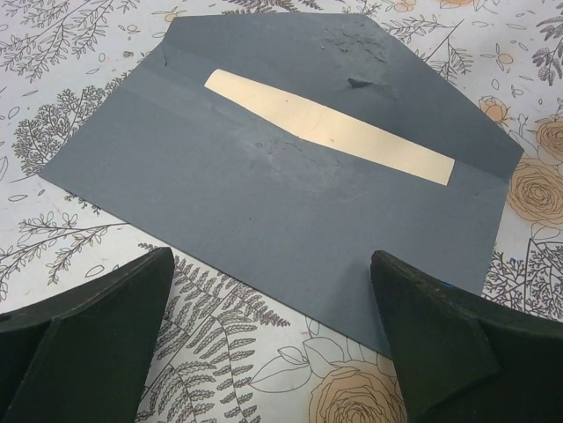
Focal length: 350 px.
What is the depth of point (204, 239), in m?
0.163
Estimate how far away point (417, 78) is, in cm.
19.0
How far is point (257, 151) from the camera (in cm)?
18.4
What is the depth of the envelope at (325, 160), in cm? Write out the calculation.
Physical size ≈ 22.0 cm
Edges: (140, 64), (492, 247)
Size in pixels = √((492 - 140)² + (247 - 64)²) = 397 px
Distance from the camera = focal length × physical size / size in pixels = 350 × 22.0 / 397 = 19.4 cm
